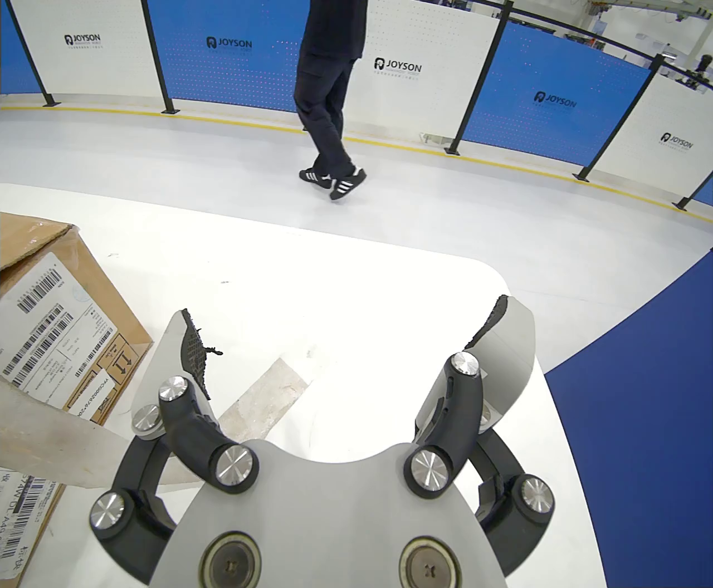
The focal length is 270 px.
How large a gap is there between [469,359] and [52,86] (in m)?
4.03

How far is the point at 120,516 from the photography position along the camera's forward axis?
6.2cm

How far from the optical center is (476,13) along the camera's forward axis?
1.80m

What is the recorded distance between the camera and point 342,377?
0.30 meters

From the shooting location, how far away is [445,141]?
98.51 inches

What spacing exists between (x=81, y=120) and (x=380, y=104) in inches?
100.96

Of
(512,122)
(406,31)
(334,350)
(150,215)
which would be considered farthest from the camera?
(512,122)

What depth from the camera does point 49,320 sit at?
0.18 meters

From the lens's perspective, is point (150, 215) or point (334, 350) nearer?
point (334, 350)

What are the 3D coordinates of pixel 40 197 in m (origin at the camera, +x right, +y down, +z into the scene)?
(-0.507, -0.163, 0.440)

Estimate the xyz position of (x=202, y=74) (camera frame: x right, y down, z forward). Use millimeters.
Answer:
(-1136, -1876, 2219)

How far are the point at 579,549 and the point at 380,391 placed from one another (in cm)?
23.2

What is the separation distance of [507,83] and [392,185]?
4.811 feet

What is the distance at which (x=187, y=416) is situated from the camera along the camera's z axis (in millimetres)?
73

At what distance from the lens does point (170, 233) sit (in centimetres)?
41.9

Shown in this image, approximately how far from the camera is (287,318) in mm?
342

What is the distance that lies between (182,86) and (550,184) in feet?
11.44

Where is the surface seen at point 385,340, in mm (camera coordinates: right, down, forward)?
(61, 64, 336)

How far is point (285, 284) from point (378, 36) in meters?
2.56

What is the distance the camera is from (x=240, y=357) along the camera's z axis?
0.30m

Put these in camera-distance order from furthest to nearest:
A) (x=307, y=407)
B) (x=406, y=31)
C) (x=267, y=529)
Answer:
(x=406, y=31) → (x=307, y=407) → (x=267, y=529)

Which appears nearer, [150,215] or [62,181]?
[150,215]

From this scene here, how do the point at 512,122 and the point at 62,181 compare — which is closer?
the point at 62,181
